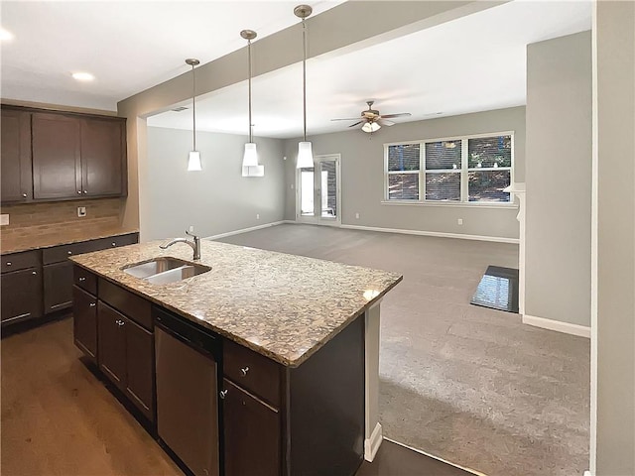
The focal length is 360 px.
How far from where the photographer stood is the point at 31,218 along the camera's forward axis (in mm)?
3977

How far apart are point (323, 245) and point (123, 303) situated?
543 centimetres

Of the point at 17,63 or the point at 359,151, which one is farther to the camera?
the point at 359,151

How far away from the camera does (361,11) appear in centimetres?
218

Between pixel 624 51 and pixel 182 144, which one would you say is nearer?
pixel 624 51

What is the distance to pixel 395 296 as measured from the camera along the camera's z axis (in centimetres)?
432

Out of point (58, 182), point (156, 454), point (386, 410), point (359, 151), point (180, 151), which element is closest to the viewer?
point (156, 454)

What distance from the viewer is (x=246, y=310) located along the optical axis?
1584 mm

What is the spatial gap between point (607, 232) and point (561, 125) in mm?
2319

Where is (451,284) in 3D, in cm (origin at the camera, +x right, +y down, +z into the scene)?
(179, 62, 474)

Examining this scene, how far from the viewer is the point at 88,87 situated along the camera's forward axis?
382 cm

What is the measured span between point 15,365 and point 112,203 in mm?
2333

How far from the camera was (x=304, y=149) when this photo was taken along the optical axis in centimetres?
255

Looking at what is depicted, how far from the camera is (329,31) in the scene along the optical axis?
232 centimetres

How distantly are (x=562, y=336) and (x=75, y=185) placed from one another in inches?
205

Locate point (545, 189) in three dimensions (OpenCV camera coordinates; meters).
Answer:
(2.09, -0.44, 3.26)

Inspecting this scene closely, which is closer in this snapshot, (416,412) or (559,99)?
(416,412)

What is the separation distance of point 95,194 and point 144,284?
2.87m

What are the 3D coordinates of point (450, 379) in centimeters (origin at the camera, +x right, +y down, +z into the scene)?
(95, 100, 252)

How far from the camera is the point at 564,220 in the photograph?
10.5 feet

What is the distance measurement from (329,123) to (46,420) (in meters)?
7.16

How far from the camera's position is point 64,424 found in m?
2.12

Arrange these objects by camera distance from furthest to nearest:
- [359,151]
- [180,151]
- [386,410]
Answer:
[359,151] > [180,151] > [386,410]
